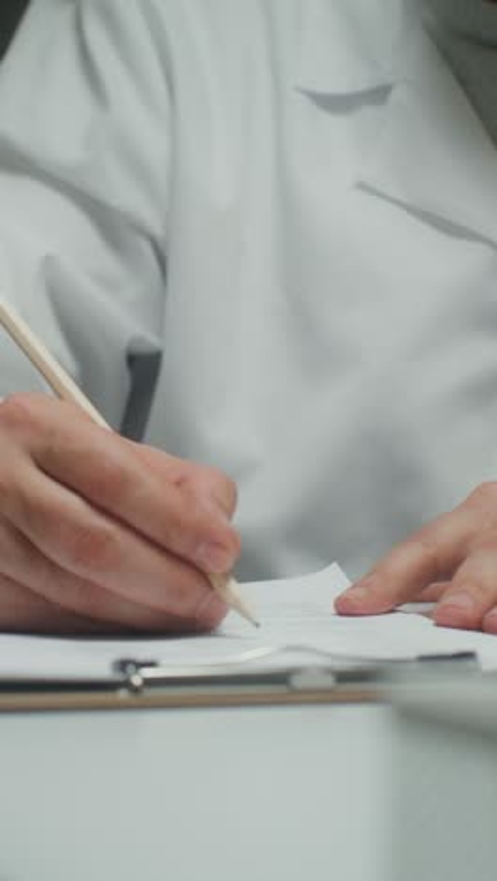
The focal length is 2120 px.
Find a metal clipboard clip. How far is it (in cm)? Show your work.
Position in the image: (287, 676)
Edges: (121, 684), (479, 669)
Apparent size = sqrt((479 - 121)**2 + (684 - 669)**2) = 358 px
Real size ~ 11.8 cm
Depth = focal length * real size / apparent size = 2120 * 11.8 / 358 = 69.9 cm
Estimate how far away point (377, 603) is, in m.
0.927
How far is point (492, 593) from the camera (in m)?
0.907
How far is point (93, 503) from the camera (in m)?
0.834
